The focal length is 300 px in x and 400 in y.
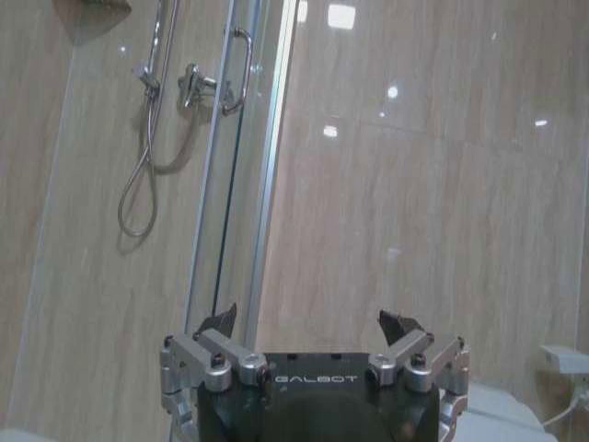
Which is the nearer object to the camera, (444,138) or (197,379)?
(197,379)

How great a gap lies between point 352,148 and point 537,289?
1.908ft

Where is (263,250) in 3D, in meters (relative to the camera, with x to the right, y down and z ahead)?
(-0.092, 0.050, 0.800)

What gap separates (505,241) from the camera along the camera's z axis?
81.8 centimetres

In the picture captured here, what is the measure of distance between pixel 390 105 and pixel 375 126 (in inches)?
2.57

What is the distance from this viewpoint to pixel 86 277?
858 millimetres

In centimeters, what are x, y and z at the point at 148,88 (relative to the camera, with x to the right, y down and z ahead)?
(-43.4, -29.9, 86.1)

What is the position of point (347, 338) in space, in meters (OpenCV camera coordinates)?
(0.136, 0.233, 0.823)

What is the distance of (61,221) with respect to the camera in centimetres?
87.5

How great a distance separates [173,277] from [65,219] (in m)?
0.358

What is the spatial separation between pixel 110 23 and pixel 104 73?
121mm

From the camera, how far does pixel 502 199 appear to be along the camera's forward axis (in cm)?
82.6

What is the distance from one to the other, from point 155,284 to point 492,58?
108.2 cm

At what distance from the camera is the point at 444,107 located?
850 mm

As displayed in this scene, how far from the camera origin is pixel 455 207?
0.832 meters

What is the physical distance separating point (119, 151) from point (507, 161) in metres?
1.123

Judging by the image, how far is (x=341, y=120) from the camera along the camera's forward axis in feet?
2.835

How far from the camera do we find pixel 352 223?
2.772ft

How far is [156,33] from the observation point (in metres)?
0.860

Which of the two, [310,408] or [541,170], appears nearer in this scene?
[310,408]
